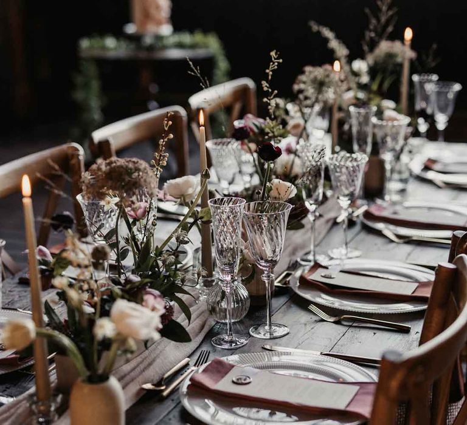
**Question:** How big is the dusty rose napkin at pixel (225,367) along its longest side? Measure in meters. Tell me briefly.
**Answer:** close to 0.26 m

**Question:** Give me a length estimate for the tall taper candle at pixel (36,296). Measure in meters. Tell me briefly.
**Answer:** close to 0.30 m

**Question:** What's the range from the camera to the pink folded napkin at pixel (230,389)? Measure in meters. Tell me briefly.
**Answer:** The camera is 1.61 m from the pink folded napkin at pixel (230,389).

**Question:** Would you say the tall taper candle at pixel (36,296) or the white dinner plate at pixel (369,300) is farther from the camera? Tell me briefly.
**Answer:** The more distant is the white dinner plate.

**Question:** Tell me how long the pink folded napkin at pixel (230,389) is, end to end. Measure in meters. Tell me briefly.
**Answer:** I'd guess 0.26 m.

**Question:** What's the real length of the white dinner plate at pixel (369,300), longest dimension? Measure in meters. Tell me briefly.
**Answer:** It measures roughly 0.25 m.

